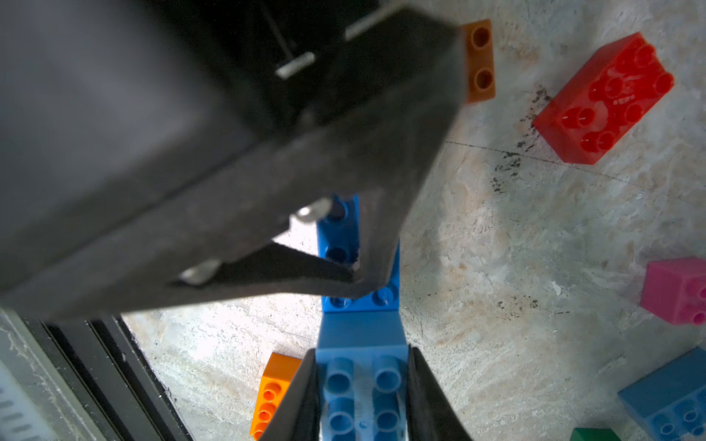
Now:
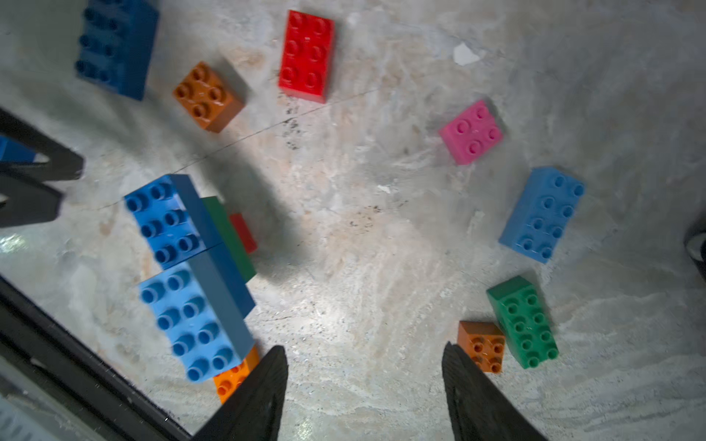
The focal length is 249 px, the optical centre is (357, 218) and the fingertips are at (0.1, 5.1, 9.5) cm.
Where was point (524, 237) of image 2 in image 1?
[669, 420]
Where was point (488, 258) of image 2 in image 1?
[598, 403]
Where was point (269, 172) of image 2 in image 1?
[450, 199]
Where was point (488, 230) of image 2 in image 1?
[617, 379]
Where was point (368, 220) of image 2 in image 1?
[518, 310]
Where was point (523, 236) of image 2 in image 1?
[668, 419]
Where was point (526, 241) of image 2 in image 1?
[668, 424]
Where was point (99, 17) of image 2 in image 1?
out of view
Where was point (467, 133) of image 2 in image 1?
out of view
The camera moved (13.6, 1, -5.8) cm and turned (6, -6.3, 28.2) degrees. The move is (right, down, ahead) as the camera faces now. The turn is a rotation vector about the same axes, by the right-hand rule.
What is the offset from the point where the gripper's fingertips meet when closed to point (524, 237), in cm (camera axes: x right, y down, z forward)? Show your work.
In image 1: (669, 420)
Lens distortion: small
Corrected for the turn = (669, 420) rotated by (-6, 6.3, -28.2) degrees = (866, 277)
Disparity in x = 866 - 524 = 342 px
Pixels from centre = 866 - 357 = 509 px
Depth = (focal length * move right - pixels from centre * move ahead) / disparity = (249 * 13.6 - 509 * (-5.8)) / 342 = (3386.4 - (-2952.2)) / 342 = 6338.6 / 342 = 18.5 cm
Right of the camera = (x - centre x) * depth / focal length = (524 - 357) * 18.5 / 249 = 12.4 cm
Down from the camera = (y - centre y) * depth / focal length = (237 - 218) * 18.5 / 249 = 1.4 cm
From the fingertips = (right, down, depth) - fingertips = (12.4, 1.4, 18.5) - (0.1, 5.1, 9.5) = (12.3, -3.7, 9.0) cm
Between the fingers? no
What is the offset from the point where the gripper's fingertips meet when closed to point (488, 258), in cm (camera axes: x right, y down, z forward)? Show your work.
In image 1: (598, 403)
Lens distortion: small
Corrected for the turn = (598, 403) rotated by (-6, 6.3, -28.2) degrees = (760, 298)
Disparity in x = 760 - 488 = 272 px
Pixels from centre = 760 - 357 = 403 px
Depth = (focal length * move right - pixels from centre * move ahead) / disparity = (249 * 13.6 - 403 * (-5.8)) / 272 = (3386.4 - (-2337.4)) / 272 = 5723.8 / 272 = 21.0 cm
Right of the camera: about 11.1 cm
Down from the camera: about 3.2 cm
From the fingertips = (right, down, depth) - fingertips = (11.1, 3.2, 21.0) - (0.1, 5.1, 9.5) = (11.0, -1.9, 11.5) cm
Between the fingers? no
